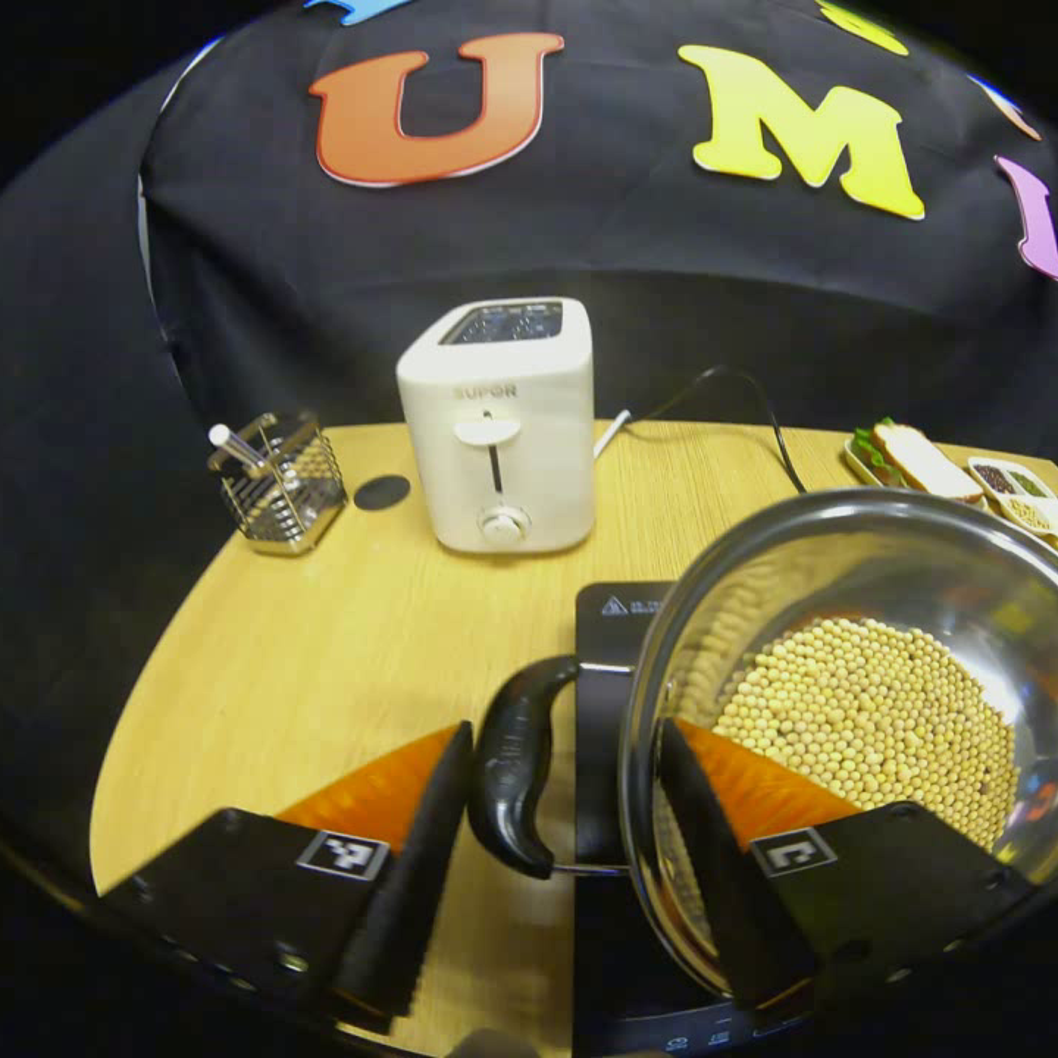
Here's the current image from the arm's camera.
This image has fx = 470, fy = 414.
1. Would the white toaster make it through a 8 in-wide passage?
Yes
